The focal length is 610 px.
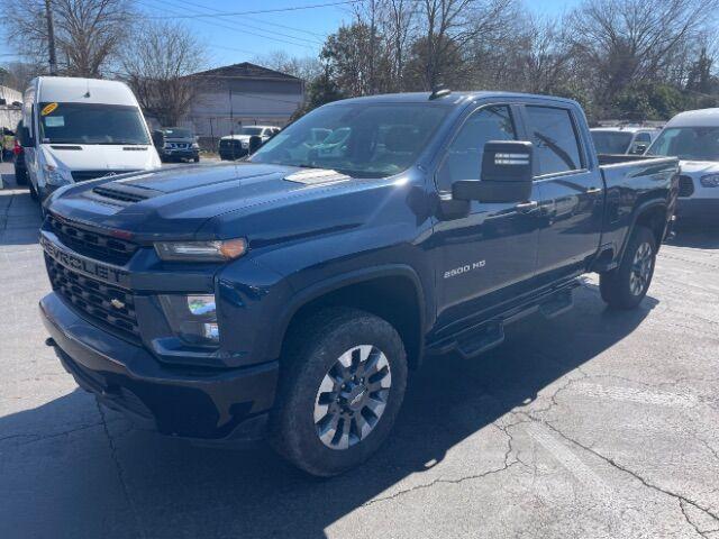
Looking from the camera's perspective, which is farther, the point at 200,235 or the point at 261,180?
the point at 261,180

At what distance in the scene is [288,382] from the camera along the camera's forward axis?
111 inches

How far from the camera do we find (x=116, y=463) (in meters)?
3.32

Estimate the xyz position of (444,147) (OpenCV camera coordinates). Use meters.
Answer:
(0.50, -0.71, 3.58)

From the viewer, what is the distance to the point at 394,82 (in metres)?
23.8

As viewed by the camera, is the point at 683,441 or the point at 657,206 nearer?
the point at 683,441

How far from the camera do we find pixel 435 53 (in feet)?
79.6

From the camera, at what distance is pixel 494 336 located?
4.06 m

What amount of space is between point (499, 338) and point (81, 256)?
2565 millimetres

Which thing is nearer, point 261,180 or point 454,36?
point 261,180

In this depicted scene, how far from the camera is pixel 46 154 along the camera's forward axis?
9.96 metres

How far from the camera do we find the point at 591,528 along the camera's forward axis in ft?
9.34

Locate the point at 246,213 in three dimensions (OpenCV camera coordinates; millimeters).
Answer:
(-501, -247, 2711)

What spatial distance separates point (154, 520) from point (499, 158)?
8.16ft

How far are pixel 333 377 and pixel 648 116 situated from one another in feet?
103

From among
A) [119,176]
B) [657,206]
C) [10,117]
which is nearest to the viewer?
[119,176]

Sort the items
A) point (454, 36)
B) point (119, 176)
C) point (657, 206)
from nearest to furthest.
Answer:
point (119, 176) < point (657, 206) < point (454, 36)

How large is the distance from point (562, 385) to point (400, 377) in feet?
5.35

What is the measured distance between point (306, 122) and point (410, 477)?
272cm

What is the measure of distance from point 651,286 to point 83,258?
20.9 ft

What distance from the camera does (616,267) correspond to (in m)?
5.68

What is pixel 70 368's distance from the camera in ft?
10.5

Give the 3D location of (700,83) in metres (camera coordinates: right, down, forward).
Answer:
(23.23, -12.67, 41.62)
